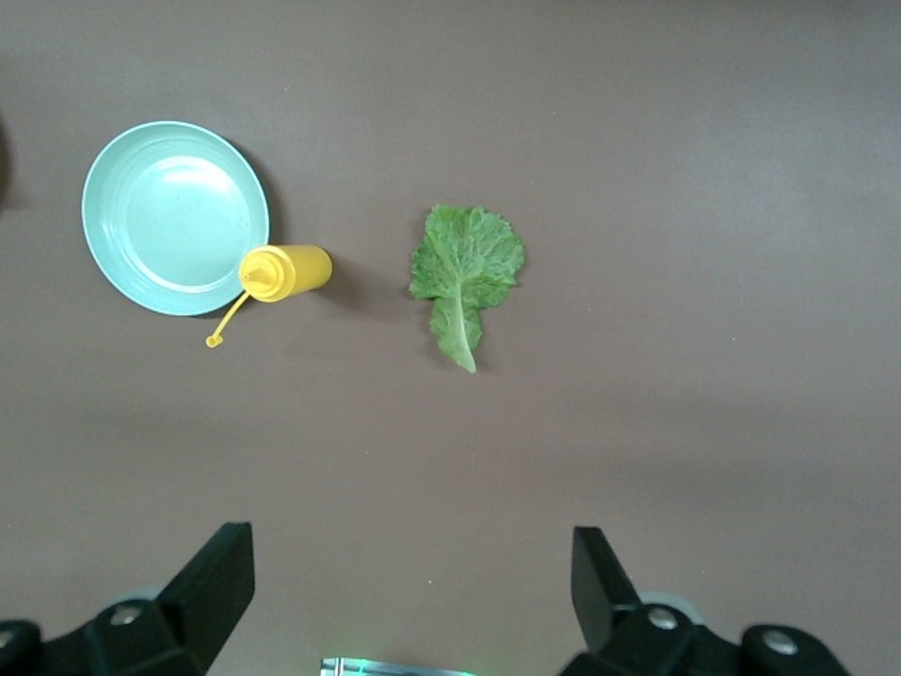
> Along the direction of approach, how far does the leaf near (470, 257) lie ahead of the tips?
42.3cm in the pointing direction.
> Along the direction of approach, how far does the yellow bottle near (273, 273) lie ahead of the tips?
29.2cm in the pointing direction.
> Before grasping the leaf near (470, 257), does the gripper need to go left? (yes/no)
no
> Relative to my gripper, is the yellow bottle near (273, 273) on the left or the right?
From what I can see, left.
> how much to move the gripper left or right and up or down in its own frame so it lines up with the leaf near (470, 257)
Move 3.2cm to the right and 9.9cm up.
